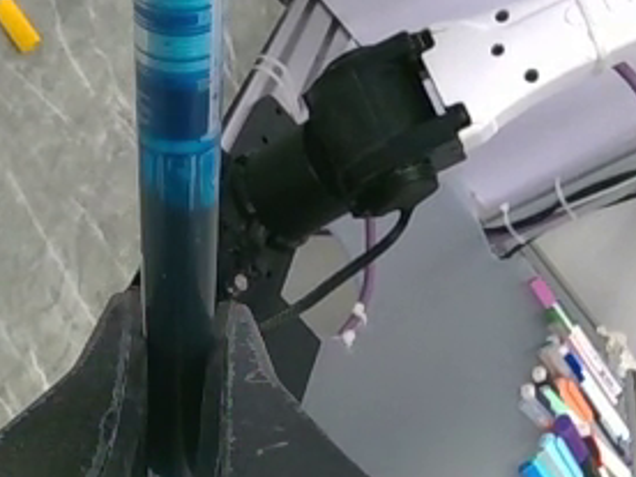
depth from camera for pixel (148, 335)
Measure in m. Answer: 0.118 m.
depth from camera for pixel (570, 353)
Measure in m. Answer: 0.858 m.
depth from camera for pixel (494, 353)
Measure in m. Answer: 0.768 m.
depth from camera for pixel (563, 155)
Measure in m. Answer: 0.844 m.
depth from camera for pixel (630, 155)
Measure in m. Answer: 0.815 m.
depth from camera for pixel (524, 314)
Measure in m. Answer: 0.854 m.
